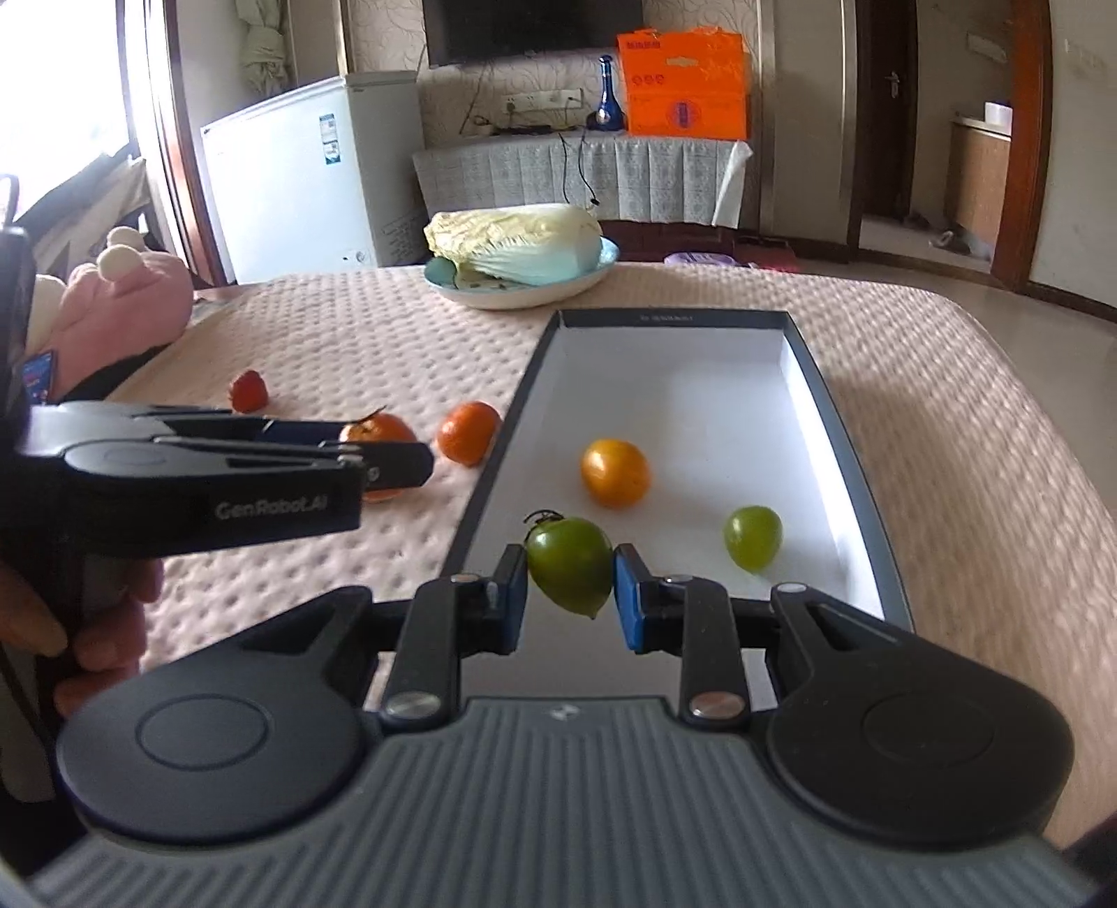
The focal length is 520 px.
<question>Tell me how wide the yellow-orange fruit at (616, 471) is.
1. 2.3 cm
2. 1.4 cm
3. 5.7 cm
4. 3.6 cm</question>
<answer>4.</answer>
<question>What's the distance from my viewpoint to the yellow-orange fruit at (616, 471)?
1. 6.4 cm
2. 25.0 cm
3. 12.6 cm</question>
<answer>2.</answer>
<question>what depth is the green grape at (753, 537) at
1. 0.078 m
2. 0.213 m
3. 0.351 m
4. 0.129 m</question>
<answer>2.</answer>
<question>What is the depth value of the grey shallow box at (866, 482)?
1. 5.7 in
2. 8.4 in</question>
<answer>2.</answer>
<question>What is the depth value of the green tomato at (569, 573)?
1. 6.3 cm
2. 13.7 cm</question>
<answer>2.</answer>
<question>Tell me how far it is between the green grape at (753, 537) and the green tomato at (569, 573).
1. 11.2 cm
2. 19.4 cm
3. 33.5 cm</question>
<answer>1.</answer>
